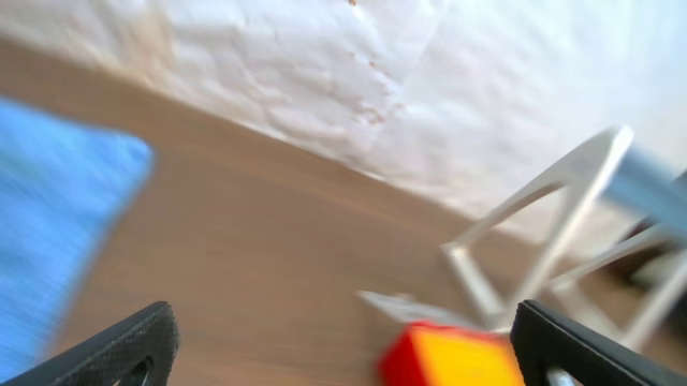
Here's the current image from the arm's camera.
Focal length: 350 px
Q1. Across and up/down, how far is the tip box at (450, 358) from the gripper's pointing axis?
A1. To center the tip box at (450, 358) on the tool axis, the gripper moves 8.7 cm to the right and 17.9 cm down.

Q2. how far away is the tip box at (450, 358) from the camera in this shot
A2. The camera is 29.1 cm from the tip box at (450, 358).

